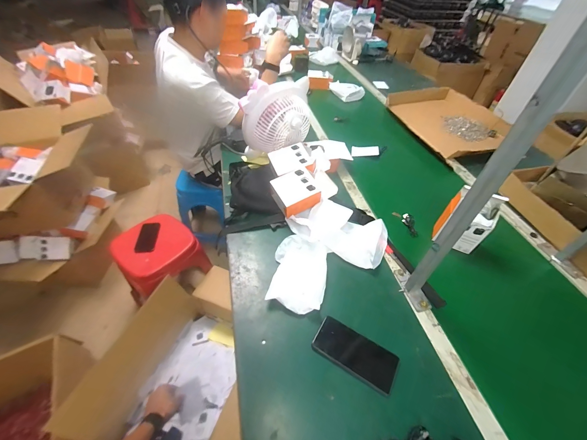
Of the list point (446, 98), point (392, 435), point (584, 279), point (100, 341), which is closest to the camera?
point (392, 435)

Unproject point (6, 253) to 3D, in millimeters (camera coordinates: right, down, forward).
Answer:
(-1164, 134, 1050)

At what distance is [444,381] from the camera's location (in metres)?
0.48

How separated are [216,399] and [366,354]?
0.70 metres

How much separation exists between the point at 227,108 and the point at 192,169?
36.3 cm

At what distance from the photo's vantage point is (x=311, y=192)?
68.9 centimetres

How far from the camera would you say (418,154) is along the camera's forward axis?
965mm

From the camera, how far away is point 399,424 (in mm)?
437

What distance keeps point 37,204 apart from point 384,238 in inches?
50.86

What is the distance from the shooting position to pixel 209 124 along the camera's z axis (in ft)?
3.15

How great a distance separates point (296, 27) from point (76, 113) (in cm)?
159.8

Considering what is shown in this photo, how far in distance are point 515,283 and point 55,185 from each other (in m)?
1.64

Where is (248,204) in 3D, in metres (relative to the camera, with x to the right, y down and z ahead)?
(-0.124, -0.044, 0.720)

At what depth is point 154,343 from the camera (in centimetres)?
91.7

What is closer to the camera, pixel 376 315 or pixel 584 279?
pixel 376 315

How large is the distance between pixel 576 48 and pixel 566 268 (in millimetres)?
632

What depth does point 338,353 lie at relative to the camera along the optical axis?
1.656 feet

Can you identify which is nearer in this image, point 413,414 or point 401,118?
point 413,414

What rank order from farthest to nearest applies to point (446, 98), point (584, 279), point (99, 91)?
point (99, 91), point (446, 98), point (584, 279)

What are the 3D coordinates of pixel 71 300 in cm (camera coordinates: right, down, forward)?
(-107.0, 39.0, 125.2)

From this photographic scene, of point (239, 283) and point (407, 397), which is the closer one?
point (407, 397)

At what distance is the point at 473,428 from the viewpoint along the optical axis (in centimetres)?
43.8

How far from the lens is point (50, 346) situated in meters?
0.85
